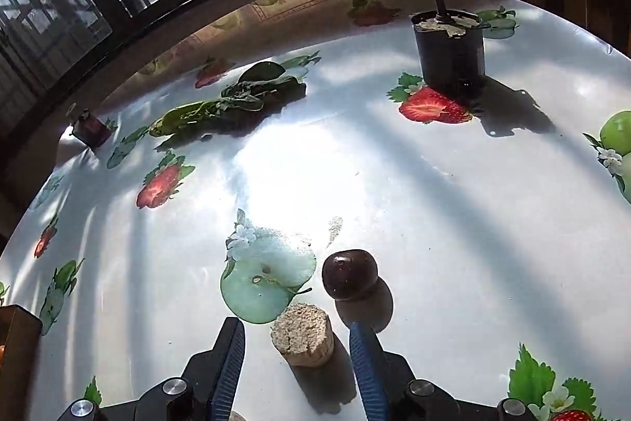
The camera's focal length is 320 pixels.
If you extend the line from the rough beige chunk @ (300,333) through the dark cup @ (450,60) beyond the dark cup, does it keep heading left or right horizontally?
Right
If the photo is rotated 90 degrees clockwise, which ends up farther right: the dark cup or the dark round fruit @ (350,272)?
The dark cup
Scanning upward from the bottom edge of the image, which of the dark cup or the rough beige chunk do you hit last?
The dark cup
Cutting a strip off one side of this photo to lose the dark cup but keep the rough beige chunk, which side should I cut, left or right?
Right
